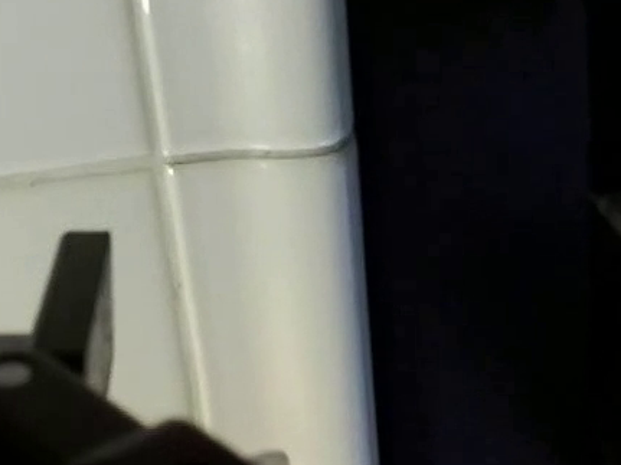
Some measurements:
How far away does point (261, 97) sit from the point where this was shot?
28.2 cm
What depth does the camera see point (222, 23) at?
27.2 cm
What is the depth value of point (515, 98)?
62.7 cm
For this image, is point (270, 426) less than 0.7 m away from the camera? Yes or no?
yes
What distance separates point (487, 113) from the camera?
62.7 cm
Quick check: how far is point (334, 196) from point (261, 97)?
3.7 cm
